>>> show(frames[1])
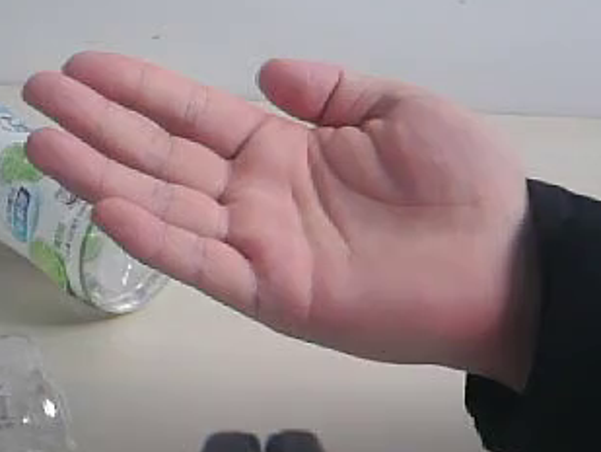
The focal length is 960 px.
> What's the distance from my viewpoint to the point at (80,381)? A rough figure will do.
40 centimetres
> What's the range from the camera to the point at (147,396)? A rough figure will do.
40 centimetres
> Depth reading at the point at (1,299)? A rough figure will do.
45 centimetres
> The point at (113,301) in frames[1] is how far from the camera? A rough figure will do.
42 centimetres
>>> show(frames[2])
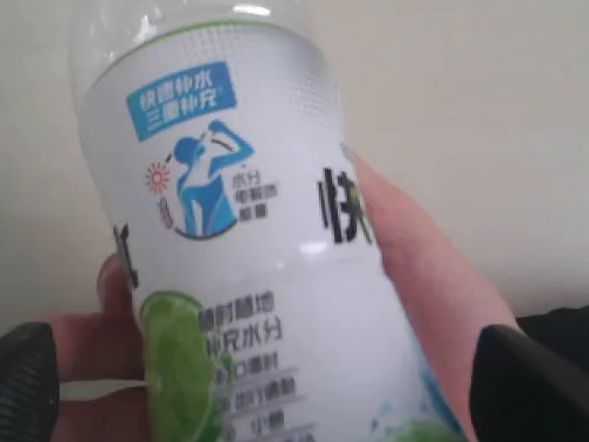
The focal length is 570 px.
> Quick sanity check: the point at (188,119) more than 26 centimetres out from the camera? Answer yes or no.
no
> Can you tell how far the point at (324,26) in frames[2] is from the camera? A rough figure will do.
31 centimetres
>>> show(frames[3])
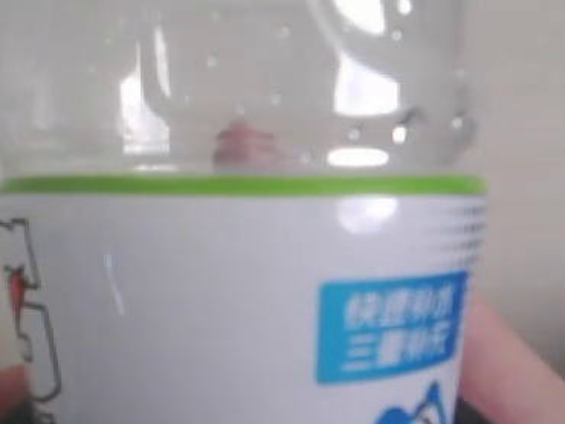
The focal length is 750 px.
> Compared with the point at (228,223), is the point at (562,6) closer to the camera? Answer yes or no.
no
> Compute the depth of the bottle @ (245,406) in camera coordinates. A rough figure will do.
7 centimetres
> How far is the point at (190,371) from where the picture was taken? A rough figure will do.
7 centimetres
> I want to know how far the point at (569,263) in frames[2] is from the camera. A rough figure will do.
30 centimetres
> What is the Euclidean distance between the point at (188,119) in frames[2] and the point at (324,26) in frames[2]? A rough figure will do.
22 centimetres
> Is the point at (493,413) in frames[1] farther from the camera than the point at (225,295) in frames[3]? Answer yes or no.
yes
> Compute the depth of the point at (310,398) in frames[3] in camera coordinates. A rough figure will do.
7 centimetres
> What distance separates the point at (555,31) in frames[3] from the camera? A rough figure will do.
32 centimetres
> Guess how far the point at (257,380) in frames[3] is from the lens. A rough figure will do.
7 centimetres
